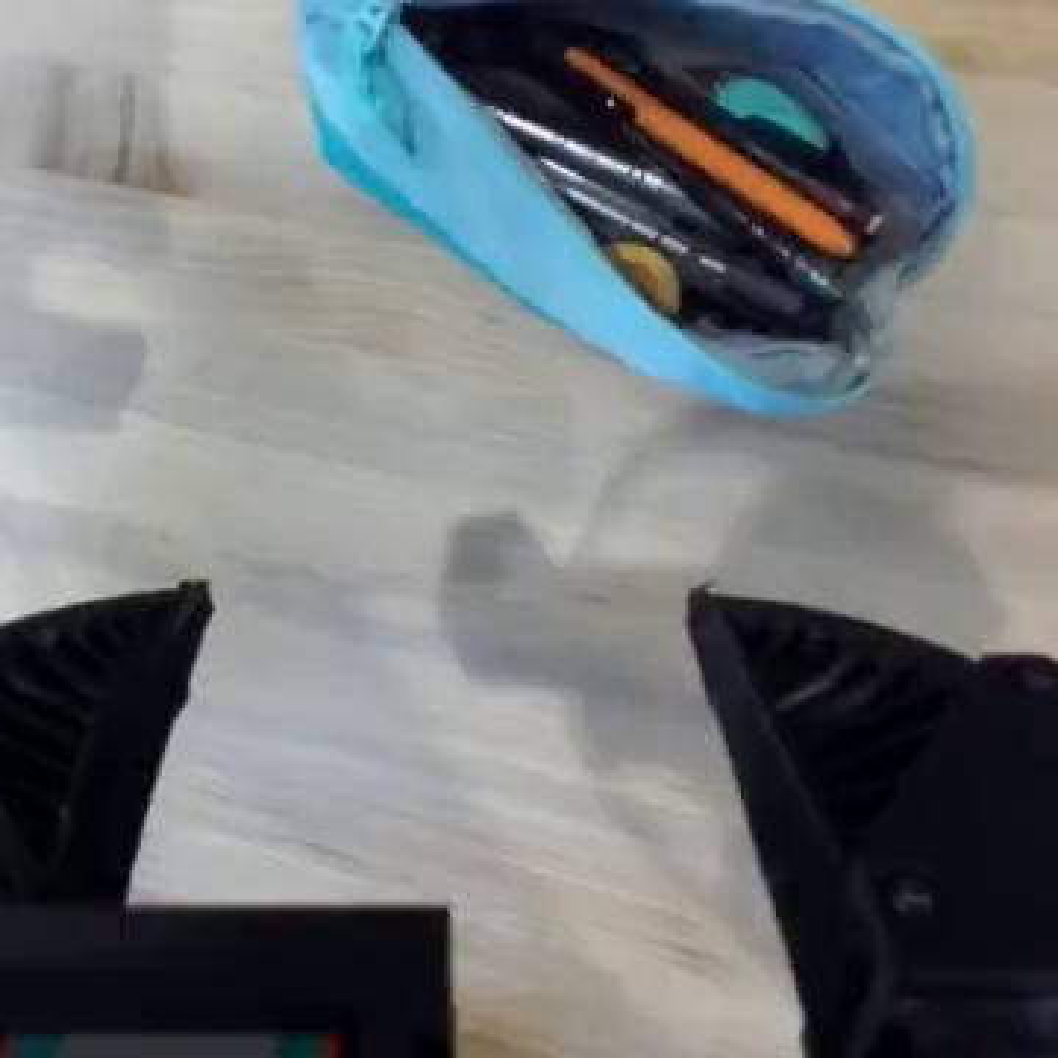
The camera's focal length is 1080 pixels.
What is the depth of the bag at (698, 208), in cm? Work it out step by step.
Actual size ≈ 19.8 cm
Edge pixels: (386, 208), (965, 208)
Apparent size = 965 − 386 = 579 px
Distance = focal length × actual size / apparent size = 1080 × 19.8 / 579 = 36.9 cm
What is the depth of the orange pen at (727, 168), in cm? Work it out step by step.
Actual size ≈ 11.1 cm
Edge pixels: (567, 61), (853, 252)
Apparent size = √((853 − 567)² + (252 − 61)²) = 344 px
Distance = focal length × actual size / apparent size = 1080 × 11.1 / 344 = 34.8 cm
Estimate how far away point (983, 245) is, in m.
0.373
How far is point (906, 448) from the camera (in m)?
0.382
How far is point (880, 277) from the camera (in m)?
0.347
